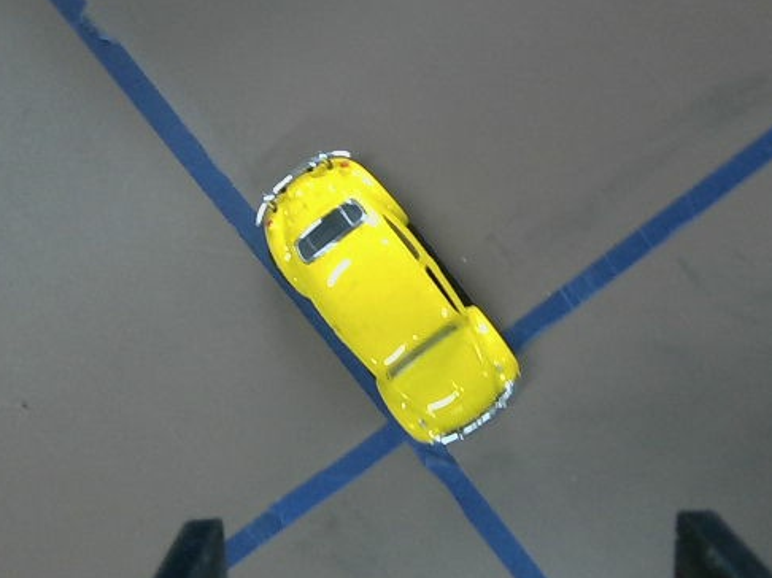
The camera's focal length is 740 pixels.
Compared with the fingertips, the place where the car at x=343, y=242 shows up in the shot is higher.
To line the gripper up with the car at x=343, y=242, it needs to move 27 mm left.
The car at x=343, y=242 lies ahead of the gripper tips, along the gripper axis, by 88 mm.
